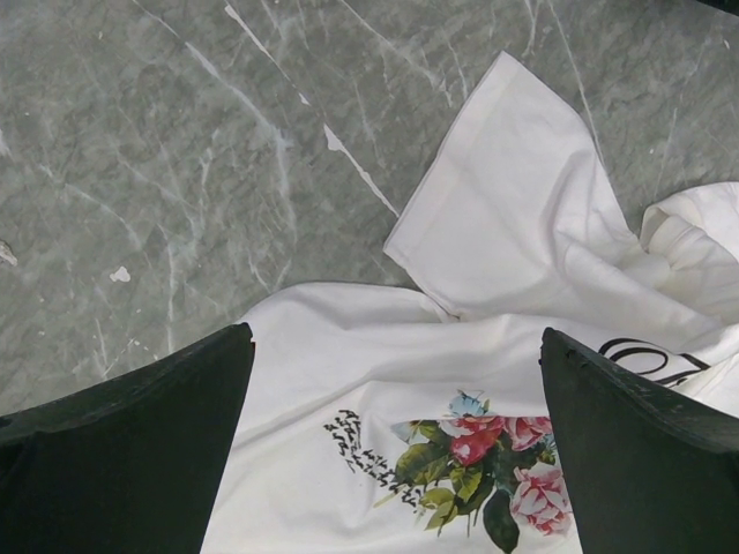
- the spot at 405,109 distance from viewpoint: 15 in
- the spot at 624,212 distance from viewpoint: 16 in
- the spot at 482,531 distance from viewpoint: 15 in
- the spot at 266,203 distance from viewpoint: 15 in
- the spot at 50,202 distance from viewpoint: 14 in
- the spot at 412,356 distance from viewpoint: 15 in
